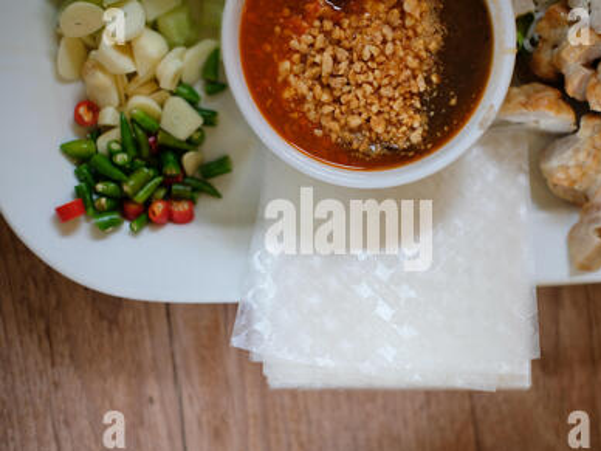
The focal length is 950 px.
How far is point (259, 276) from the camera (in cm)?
29.9
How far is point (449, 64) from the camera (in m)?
0.280
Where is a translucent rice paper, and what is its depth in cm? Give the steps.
Position in the image: (397, 301)
Opposite edges: (236, 344), (530, 248)
Apparent span = sqrt((530 - 236)^2 + (344 - 248)^2) = 309 px
Actual span: about 9.8 cm
Depth = focal length * actual span / apparent span = 950 * 9.8 / 309 = 30.1 cm
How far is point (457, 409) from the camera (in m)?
0.343
